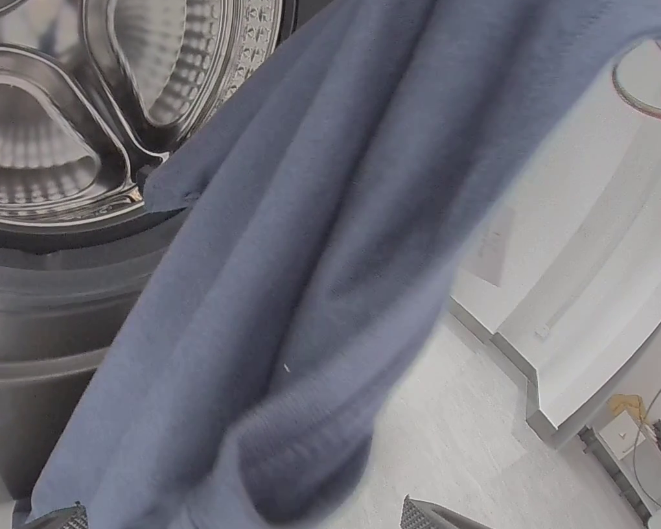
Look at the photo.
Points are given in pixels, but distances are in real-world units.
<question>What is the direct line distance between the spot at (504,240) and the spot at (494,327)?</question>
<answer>Around 0.54 m.</answer>
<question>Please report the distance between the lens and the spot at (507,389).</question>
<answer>Approximately 1.80 m.</answer>
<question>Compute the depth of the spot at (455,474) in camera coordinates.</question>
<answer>Approximately 0.81 m.</answer>
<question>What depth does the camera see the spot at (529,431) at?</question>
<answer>About 1.51 m from the camera.</answer>
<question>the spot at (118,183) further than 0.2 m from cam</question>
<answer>Yes</answer>
